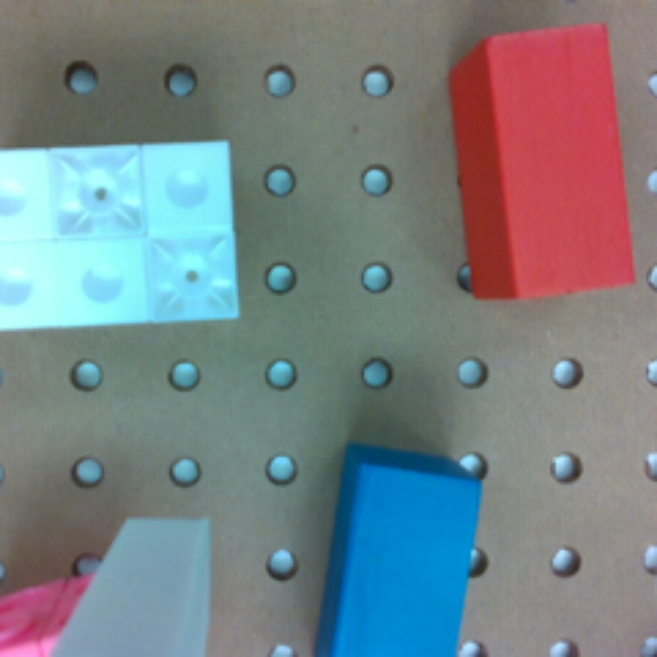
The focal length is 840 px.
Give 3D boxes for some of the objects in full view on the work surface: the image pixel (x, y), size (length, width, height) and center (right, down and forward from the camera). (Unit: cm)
1. red rectangular block: [540, 162], [5.8, 3.0, 3.0], [4.9, -3.8, 21.1] cm

